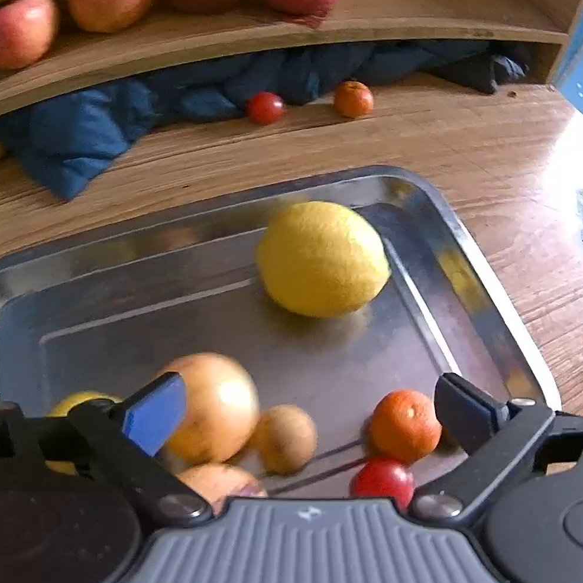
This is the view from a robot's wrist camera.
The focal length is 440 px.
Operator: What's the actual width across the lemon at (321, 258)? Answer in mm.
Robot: 61
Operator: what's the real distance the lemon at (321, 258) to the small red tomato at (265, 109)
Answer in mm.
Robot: 153
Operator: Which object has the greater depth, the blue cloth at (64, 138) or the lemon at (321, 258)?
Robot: blue cloth
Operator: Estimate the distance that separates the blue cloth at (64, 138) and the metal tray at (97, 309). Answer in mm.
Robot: 123
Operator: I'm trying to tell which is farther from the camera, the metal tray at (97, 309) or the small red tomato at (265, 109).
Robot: small red tomato
